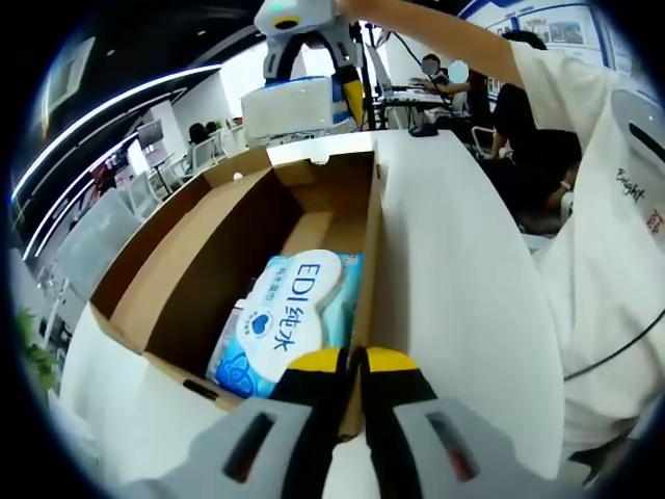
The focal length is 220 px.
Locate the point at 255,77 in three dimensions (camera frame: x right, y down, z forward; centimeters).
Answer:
(-203.5, -385.7, 331.1)

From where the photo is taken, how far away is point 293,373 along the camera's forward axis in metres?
0.08

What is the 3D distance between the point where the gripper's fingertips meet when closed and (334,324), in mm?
17

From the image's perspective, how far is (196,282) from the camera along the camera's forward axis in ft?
0.55

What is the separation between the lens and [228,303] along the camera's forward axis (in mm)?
205

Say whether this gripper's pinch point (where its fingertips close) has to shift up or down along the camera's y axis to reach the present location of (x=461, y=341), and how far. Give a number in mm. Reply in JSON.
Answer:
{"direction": "down", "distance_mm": 28}

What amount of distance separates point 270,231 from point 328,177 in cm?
11.0

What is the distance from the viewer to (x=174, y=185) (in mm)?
2385

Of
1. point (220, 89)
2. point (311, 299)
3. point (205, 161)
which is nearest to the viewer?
point (311, 299)

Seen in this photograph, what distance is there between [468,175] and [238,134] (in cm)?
455.1

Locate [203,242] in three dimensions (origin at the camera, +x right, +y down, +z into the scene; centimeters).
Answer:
(-14.2, -1.1, 18.1)

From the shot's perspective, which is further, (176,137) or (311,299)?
(176,137)

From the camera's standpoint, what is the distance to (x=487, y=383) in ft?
0.43

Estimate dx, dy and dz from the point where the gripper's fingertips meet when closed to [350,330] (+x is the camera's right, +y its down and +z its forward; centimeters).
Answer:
(0.5, 0.2, 1.9)

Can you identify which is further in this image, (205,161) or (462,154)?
(205,161)

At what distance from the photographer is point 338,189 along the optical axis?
306mm

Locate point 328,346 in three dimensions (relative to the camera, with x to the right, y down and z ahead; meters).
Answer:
(-0.012, 0.059, 0.129)

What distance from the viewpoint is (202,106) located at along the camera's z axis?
3.41 meters

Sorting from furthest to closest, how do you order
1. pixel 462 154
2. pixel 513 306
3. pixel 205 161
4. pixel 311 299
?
pixel 205 161 → pixel 462 154 → pixel 513 306 → pixel 311 299

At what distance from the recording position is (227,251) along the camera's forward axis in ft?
0.69

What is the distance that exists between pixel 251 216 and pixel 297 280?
135mm

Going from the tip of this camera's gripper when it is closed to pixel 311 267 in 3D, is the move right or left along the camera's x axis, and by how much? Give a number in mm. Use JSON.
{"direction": "left", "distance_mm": 26}

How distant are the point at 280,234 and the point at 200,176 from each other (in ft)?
0.67

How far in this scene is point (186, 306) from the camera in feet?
0.50

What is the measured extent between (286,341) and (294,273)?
0.190 ft

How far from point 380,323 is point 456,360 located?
79 mm

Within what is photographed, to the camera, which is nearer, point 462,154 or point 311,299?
point 311,299
